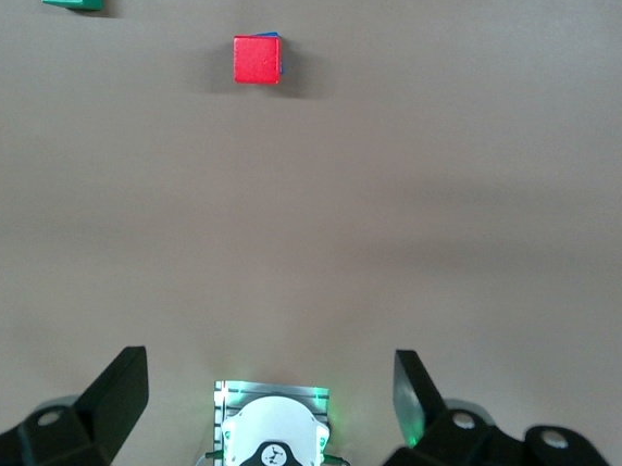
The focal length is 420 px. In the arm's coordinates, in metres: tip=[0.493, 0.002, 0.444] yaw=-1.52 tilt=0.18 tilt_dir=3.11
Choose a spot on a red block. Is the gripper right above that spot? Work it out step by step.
Red block: pixel (254, 53)
Going straight down, the gripper lands at: (296, 157)
Error right in the picture ≈ -0.042 m
Error up in the picture ≈ 0.133 m
Picture right, in the arm's axes = (cos(yaw), sin(yaw)) = (cos(-1.52), sin(-1.52)) = (0.051, -0.999)
Picture up, in the arm's axes = (-sin(yaw), cos(yaw)) = (0.999, 0.051)
Move = error right × picture right + error up × picture up = -0.042 × (0.051, -0.999) + 0.133 × (0.999, 0.051) = (0.131, 0.049) m
Target = tip + move = (0.493, 0.002) + (0.131, 0.049) = (0.624, 0.051) m
Length of the move = √(0.131² + 0.049²) = 0.140 m
Lined up (within 0.02 m)? 0.140 ≥ 0.02, so no
